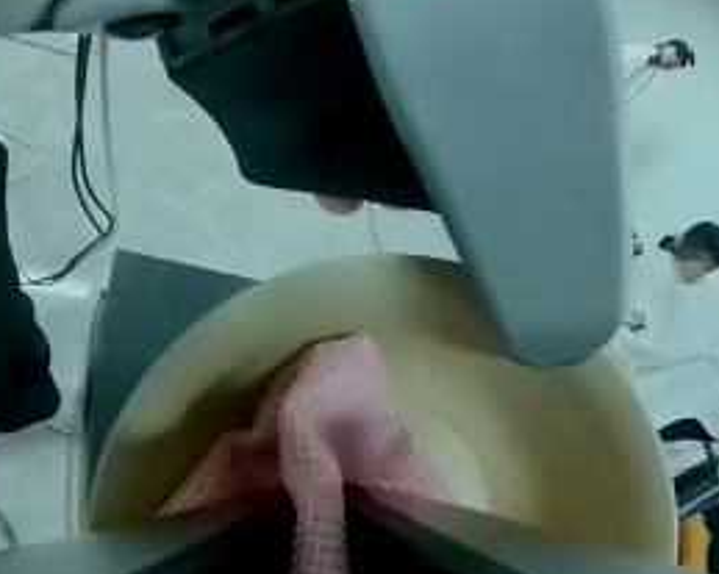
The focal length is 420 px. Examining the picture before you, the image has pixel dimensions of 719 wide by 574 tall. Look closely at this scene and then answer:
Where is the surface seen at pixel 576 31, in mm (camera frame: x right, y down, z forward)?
(30, -35, 49)

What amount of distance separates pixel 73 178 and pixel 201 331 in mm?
1043

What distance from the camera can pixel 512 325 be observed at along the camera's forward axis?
8.1cm

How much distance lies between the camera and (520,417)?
4.97 inches

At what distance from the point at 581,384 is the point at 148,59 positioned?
60.78 inches

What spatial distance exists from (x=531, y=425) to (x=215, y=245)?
1.059 metres

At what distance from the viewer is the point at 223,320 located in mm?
116

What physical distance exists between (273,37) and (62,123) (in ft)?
3.924

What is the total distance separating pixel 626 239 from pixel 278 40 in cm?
8.0

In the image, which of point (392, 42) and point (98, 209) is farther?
point (98, 209)

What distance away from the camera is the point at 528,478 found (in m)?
0.129

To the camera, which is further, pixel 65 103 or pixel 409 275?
pixel 65 103

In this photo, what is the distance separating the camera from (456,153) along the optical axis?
6.4 cm

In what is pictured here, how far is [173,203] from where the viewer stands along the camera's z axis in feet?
3.468

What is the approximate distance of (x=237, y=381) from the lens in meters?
0.124

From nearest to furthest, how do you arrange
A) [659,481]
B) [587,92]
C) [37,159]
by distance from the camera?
[587,92], [659,481], [37,159]

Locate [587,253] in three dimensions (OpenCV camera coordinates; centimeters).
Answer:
(4.0, -0.6, 6.9)

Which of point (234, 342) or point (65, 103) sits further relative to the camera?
point (65, 103)

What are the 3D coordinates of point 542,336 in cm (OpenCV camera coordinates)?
(3.7, 1.0, 8.2)

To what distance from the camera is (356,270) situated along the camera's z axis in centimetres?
10.9

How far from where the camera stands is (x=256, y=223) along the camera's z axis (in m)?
1.179

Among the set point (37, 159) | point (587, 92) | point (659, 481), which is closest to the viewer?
point (587, 92)

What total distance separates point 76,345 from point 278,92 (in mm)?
894
